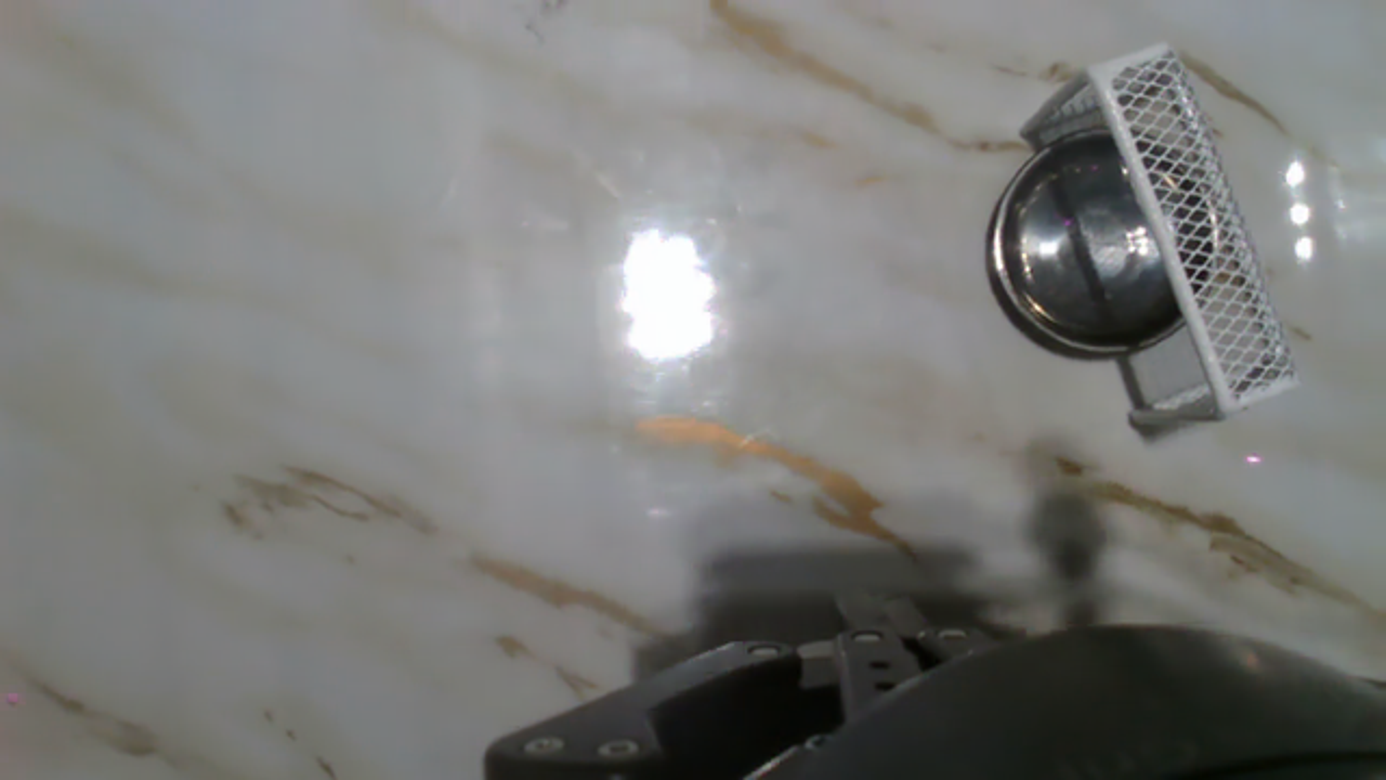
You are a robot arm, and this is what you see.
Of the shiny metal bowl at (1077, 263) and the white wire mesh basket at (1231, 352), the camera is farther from the shiny metal bowl.
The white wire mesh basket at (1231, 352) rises 0.066 meters from the table.
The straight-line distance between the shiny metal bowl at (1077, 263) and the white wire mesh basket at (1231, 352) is 0.071 meters.
